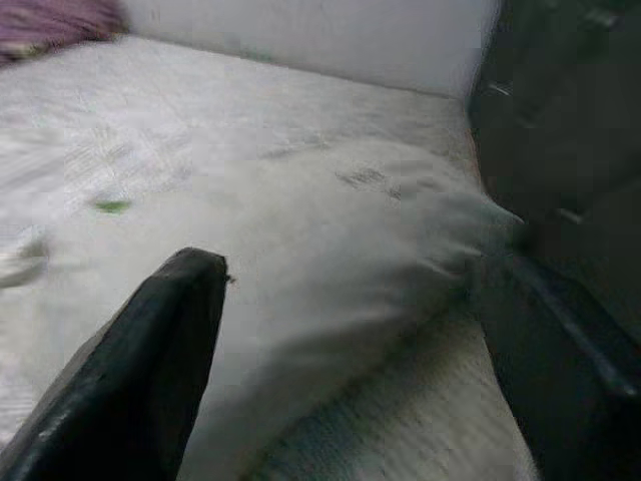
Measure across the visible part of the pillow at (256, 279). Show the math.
Real size ~ 27.7 cm
Opposite edges: (182, 189), (342, 385)
Apparent size = sqrt((342 - 182)**2 + (385 - 189)**2) = 253 px
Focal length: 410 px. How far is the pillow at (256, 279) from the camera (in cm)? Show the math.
Depth = focal length * real size / apparent size = 410 * 27.7 / 253 = 44.9 cm
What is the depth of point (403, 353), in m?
0.504
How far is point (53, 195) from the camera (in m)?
0.674
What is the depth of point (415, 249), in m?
0.461
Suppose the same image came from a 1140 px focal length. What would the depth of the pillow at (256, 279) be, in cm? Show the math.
Depth = focal length * real size / apparent size = 1140 * 27.7 / 253 = 124.8 cm
